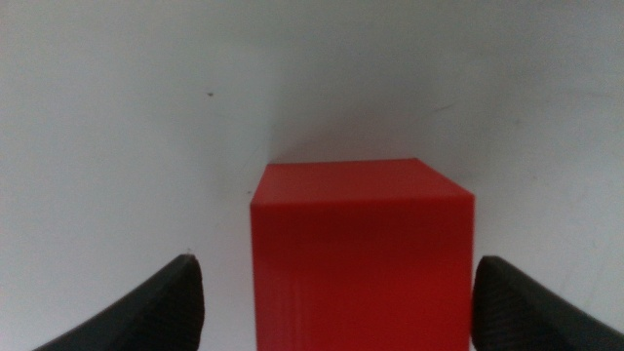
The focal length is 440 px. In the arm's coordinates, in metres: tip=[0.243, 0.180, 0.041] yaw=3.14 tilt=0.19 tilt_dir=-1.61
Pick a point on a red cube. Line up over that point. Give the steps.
Red cube: pixel (363, 255)
Going straight down, the gripper lands at: (336, 292)
Gap right in the image ≈ 0.005 m
Gap up in the image ≈ 0.016 m
Image right, in the arm's axes = (cos(yaw), sin(yaw)) = (cos(3.14), sin(3.14)) = (-1.000, 0.002)
Image up, in the arm's axes = (-sin(yaw), cos(yaw)) = (-0.002, -1.000)
Move = gap right × image right + gap up × image up = 0.005 × (-1.000, 0.002) + 0.016 × (-0.002, -1.000) = (-0.005, -0.016) m
Goal = tip + move = (0.243, 0.180) + (-0.005, -0.016) = (0.238, 0.164) m
Distance to move = √((-0.005)² + (-0.016)²) = 0.017 m
Lined up before moving (within 0.02 m)? 0.017 < 0.02, so yes
